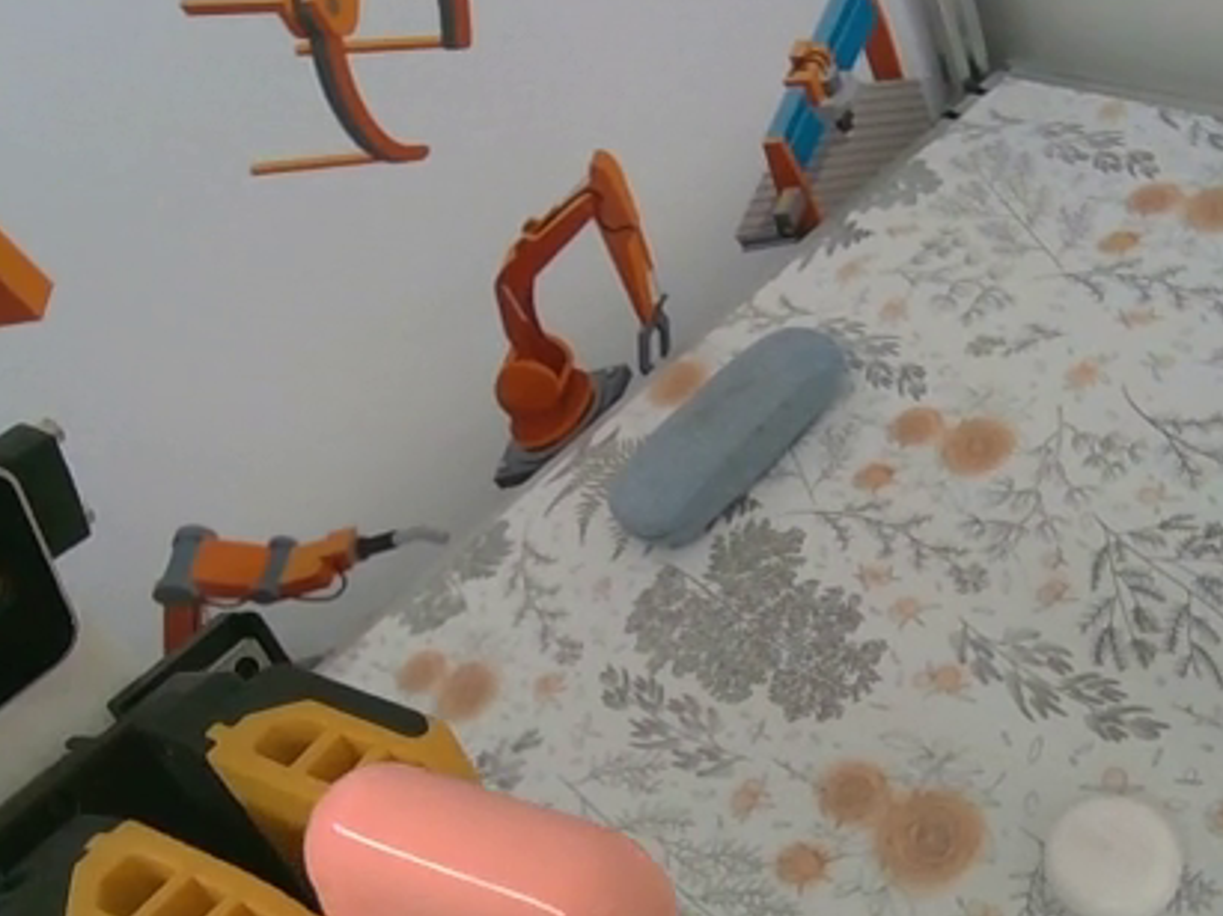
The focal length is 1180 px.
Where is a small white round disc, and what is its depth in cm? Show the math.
Position in the image: (1117, 860)
Opposite edges: (1045, 863), (1182, 863)
Size in pixels = 1182 − 1045 = 137 px
Real size ≈ 4.8 cm
Depth = focal length × real size ÷ size in pixels = 1180 × 4.8 ÷ 137 = 41.3 cm
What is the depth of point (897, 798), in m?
0.502
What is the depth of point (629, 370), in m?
0.843
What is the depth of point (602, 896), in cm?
15.7
